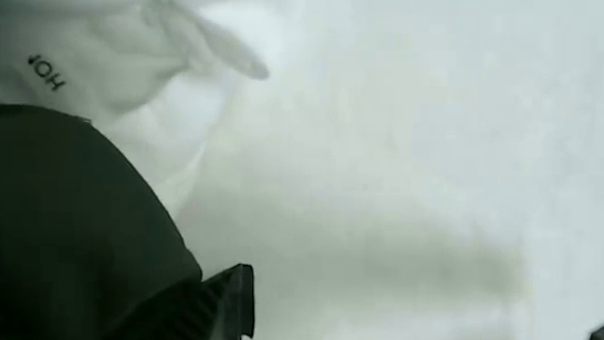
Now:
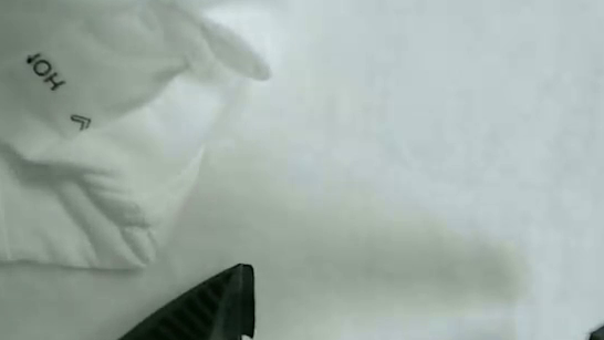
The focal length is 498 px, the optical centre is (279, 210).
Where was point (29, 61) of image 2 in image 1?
[30, 62]
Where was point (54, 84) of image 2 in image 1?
[55, 85]
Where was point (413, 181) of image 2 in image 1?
[412, 180]
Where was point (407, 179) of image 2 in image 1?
[406, 179]
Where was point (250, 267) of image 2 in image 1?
[250, 267]
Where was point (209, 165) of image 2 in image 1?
[208, 164]
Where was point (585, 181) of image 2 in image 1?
[587, 180]
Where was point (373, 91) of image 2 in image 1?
[372, 90]
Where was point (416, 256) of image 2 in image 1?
[415, 256]
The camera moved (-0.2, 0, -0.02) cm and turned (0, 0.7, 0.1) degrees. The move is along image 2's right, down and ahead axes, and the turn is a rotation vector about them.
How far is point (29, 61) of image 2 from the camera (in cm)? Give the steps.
Same point in image 1: (30, 62)
Lens distortion: small
Corrected for the turn = (30, 62) rotated by (0, -0.7, -0.1) degrees = (22, 62)
Disparity in x = 22 - 29 = -7 px, too small to triangulate
Estimated depth ≈ 12.0 cm
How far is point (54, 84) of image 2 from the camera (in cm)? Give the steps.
Same point in image 1: (55, 85)
Lens distortion: small
Corrected for the turn = (55, 85) rotated by (0, -0.7, -0.1) degrees = (47, 85)
Disparity in x = 47 - 54 = -7 px, too small to triangulate
Estimated depth ≈ 12.0 cm
